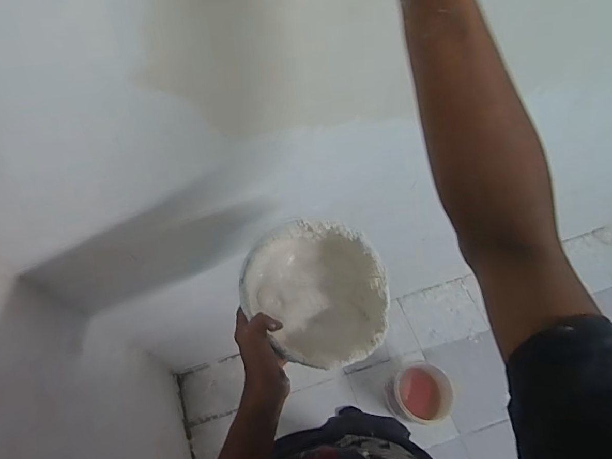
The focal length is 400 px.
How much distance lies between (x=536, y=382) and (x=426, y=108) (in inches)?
7.83

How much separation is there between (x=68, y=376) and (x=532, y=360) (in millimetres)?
692

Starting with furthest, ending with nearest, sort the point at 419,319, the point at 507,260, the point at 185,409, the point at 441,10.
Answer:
the point at 419,319 → the point at 185,409 → the point at 507,260 → the point at 441,10

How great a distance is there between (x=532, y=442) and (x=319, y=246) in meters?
0.356

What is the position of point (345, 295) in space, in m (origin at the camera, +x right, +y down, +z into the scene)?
(0.053, 0.092, 0.554)

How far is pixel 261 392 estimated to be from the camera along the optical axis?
0.436 metres

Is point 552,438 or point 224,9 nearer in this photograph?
point 552,438

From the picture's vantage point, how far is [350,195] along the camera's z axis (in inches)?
35.04

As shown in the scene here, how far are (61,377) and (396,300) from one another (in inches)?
46.59

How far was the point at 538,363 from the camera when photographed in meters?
0.269

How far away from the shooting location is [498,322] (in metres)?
0.303

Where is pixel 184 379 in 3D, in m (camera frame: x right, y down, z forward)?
(-0.414, 0.513, 1.342)

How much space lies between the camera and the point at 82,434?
2.177ft

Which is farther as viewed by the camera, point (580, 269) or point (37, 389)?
point (580, 269)

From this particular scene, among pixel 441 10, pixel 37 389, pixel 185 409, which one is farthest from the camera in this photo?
pixel 185 409

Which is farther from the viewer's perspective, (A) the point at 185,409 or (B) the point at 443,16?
(A) the point at 185,409

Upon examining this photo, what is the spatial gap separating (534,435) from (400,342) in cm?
125.9

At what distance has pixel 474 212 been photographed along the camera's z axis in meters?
0.310

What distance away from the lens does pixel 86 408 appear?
0.690 m

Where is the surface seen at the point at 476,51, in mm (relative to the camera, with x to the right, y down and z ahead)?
(103, -108, 247)

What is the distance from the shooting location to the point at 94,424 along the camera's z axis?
70.6cm

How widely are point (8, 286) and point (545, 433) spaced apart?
0.612 meters

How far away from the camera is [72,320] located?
0.683 metres
